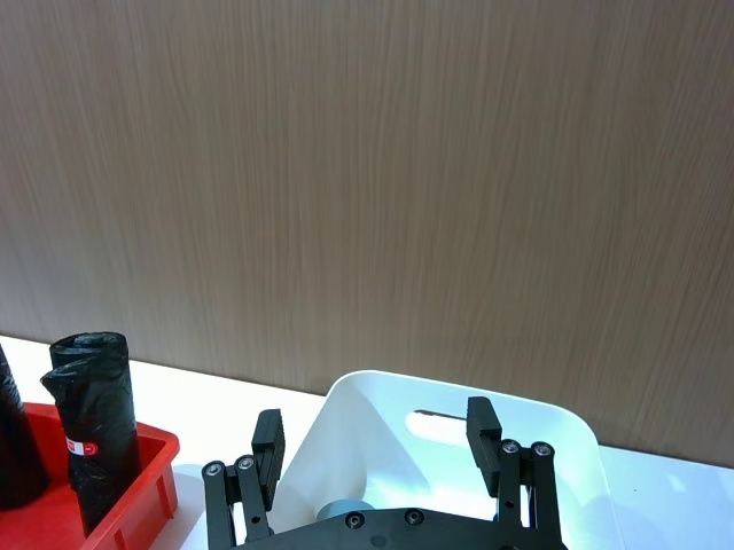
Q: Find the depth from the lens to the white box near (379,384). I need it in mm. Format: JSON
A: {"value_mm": 373}
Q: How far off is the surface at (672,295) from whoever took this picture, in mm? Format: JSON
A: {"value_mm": 380}
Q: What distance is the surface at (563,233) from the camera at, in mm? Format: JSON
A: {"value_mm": 381}
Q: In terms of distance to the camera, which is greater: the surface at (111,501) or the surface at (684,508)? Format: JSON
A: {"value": "surface at (684,508)"}
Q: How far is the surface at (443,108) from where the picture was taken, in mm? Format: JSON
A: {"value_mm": 362}
